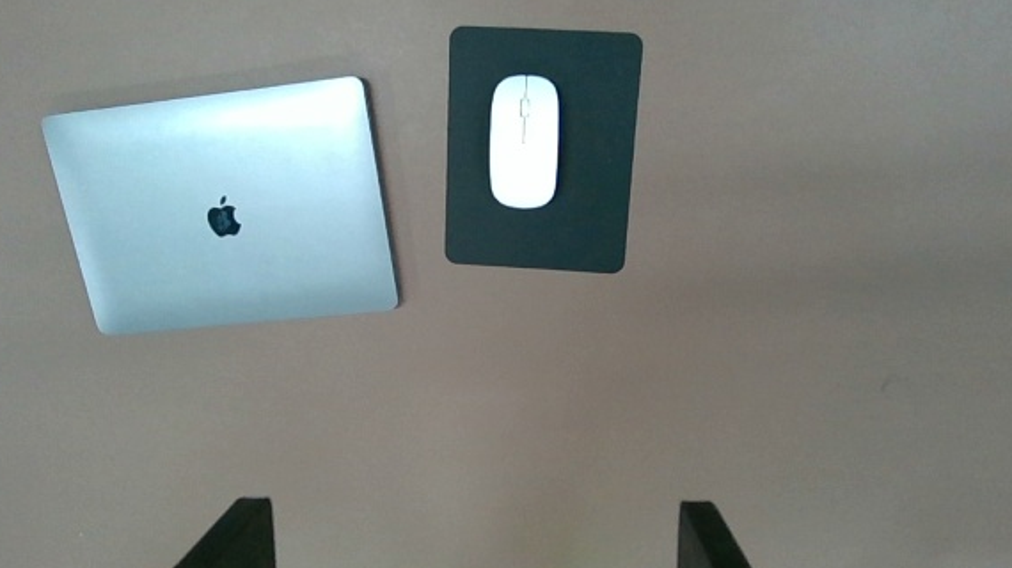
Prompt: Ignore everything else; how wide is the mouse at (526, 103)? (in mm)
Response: About 58 mm across.

